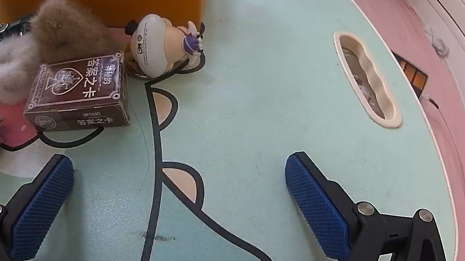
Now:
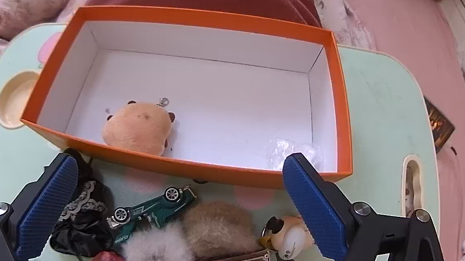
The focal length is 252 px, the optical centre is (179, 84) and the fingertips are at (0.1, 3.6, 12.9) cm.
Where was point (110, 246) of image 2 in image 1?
out of view
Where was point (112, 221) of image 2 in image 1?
out of view
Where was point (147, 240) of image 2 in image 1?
[2, 44]
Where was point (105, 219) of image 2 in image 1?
out of view
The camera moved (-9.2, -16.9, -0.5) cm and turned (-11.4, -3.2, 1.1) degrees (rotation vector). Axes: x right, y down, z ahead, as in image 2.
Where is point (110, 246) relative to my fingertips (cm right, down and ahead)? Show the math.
In image 1: out of view, so can't triangulate
Estimated depth ≈ 15.3 cm
Right of the camera ≈ -5.1 cm
Down from the camera ≈ 12.1 cm
Offset = (right, down, depth) − fingertips = (-5.1, 12.1, 15.3) − (0.1, 3.6, 12.9) = (-5.2, 8.5, 2.4) cm
Between the fingers? no
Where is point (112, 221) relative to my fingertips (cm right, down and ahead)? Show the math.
In image 1: out of view, so can't triangulate
Estimated depth ≈ 16.4 cm
Right of the camera ≈ -5.1 cm
Down from the camera ≈ 10.3 cm
Offset = (right, down, depth) − fingertips = (-5.1, 10.3, 16.4) − (0.1, 3.6, 12.9) = (-5.2, 6.7, 3.5) cm
Between the fingers? no
